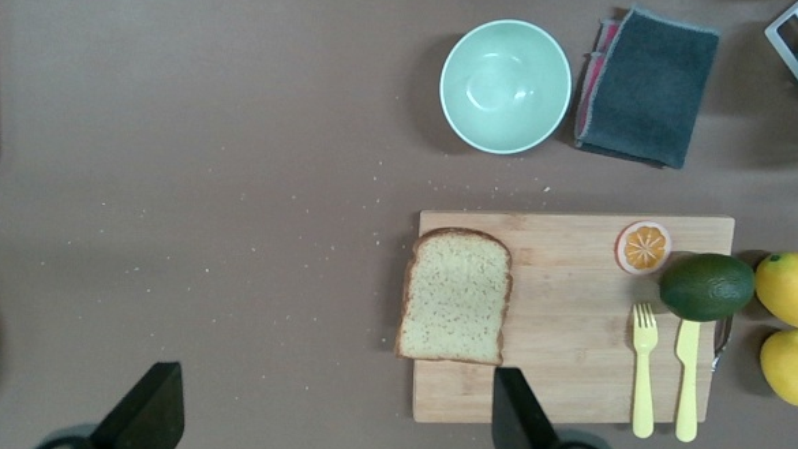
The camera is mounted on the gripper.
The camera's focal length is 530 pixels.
[request] how far ahead along the gripper direction is the blue bowl @ (505, 78)
Use cm. Just the number.
[reply] 36.6
[request] to reach the blue bowl @ (505, 78) do the jaws go right? True or false?
[reply] True
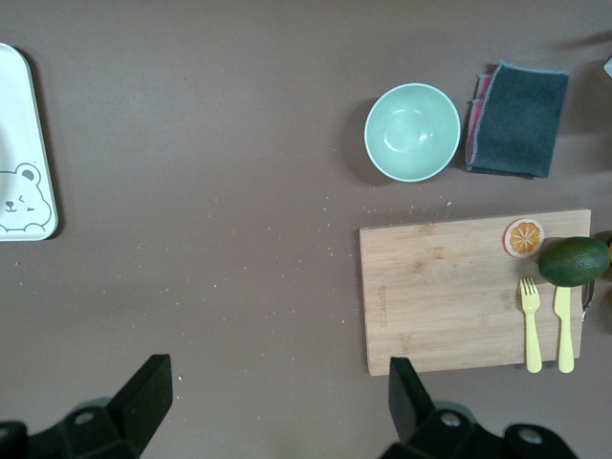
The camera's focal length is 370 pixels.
[request] how far ahead along the gripper direction is the cutting board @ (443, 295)
Use cm. Just the number.
[reply] 37.7
[request] to reach the cutting board do the jaws go right? True or false?
[reply] True
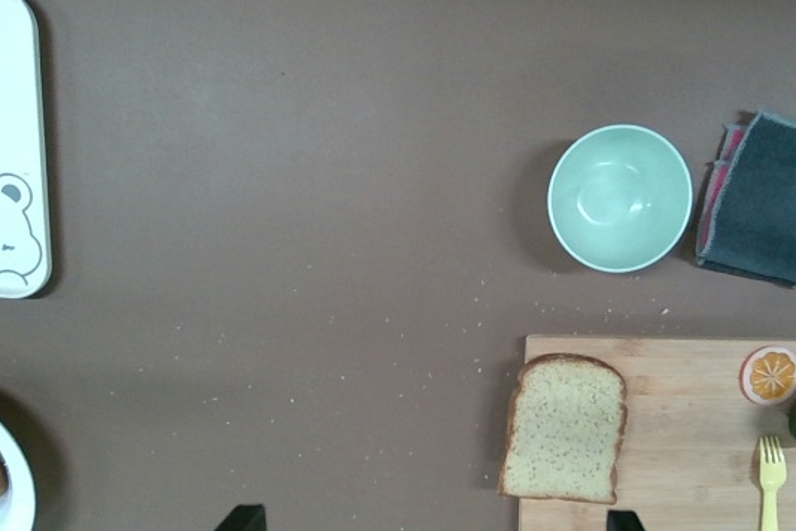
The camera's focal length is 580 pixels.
[request] how far ahead along the gripper direction is the blue bowl @ (619, 187)
Use cm. Just the number.
[reply] 36.3
[request] to reach the blue bowl @ (619, 187) do the jaws go right? True or false?
[reply] True
